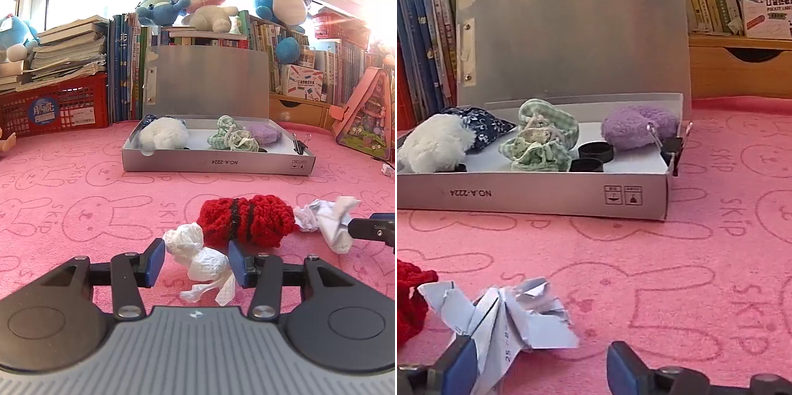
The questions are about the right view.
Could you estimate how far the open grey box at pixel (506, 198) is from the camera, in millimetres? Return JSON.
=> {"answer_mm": 328}
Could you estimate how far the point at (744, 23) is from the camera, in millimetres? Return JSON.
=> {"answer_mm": 516}
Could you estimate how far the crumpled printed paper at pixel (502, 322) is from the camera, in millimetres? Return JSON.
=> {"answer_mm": 180}
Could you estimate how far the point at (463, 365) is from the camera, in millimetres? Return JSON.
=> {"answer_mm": 105}
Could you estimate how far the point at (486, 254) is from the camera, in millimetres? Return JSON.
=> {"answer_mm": 288}
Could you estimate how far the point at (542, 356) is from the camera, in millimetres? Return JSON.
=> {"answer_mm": 202}
